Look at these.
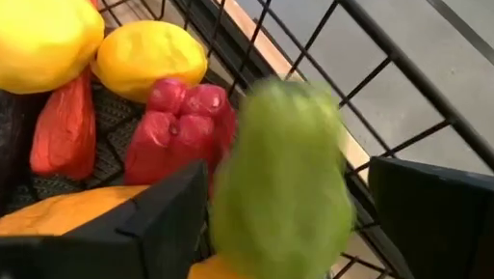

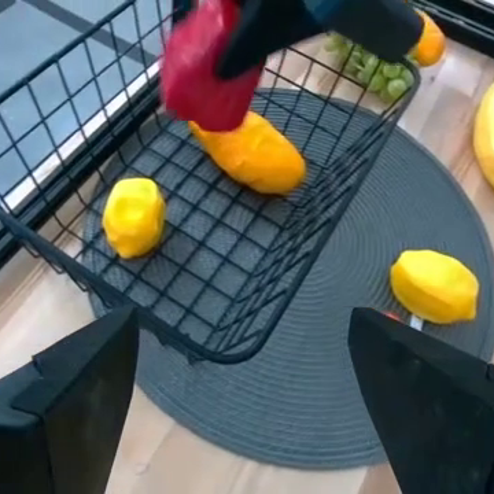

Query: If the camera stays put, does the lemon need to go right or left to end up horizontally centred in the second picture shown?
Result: right
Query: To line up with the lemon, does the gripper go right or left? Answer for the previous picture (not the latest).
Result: left
